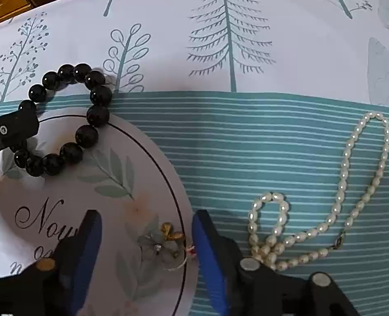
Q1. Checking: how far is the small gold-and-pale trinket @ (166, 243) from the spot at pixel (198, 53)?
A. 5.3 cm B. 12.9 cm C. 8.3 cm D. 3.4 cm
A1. B

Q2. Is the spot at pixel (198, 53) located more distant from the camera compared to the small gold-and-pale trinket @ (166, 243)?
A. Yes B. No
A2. A

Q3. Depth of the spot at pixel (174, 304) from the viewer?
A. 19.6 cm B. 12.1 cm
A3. B

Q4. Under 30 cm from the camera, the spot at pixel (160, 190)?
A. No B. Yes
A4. B

